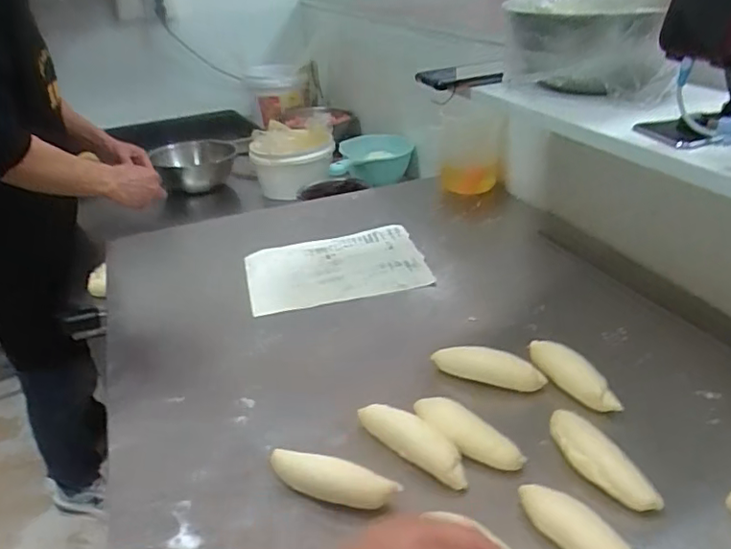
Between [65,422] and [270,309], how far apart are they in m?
0.86

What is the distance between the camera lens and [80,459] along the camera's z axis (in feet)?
4.53

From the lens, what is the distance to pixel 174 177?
4.617 feet

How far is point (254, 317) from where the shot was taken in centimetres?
73.7

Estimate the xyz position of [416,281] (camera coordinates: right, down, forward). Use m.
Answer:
(0.070, 0.010, 0.787)

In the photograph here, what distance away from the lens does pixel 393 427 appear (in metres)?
0.53

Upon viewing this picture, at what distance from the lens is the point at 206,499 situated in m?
0.50

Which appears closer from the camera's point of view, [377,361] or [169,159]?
[377,361]

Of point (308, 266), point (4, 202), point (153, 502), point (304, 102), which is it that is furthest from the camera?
point (304, 102)

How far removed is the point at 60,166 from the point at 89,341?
30.3 cm

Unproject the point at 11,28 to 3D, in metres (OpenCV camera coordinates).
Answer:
(-0.550, -0.382, 0.899)

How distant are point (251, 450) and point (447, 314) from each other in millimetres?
301

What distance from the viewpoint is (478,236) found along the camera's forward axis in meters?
0.92

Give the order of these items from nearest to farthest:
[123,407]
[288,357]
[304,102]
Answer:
[123,407]
[288,357]
[304,102]

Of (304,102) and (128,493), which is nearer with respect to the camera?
(128,493)

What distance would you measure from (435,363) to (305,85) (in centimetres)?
125.0

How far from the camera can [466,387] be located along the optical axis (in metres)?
0.61

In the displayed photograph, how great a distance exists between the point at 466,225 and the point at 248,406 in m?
0.51

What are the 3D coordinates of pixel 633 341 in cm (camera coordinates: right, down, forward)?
(30.0, 7.5, 64.8)

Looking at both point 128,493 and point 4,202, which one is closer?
point 128,493

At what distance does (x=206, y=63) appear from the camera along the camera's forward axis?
5.976 feet

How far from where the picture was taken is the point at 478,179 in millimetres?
1058

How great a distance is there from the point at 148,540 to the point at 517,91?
60.2 cm
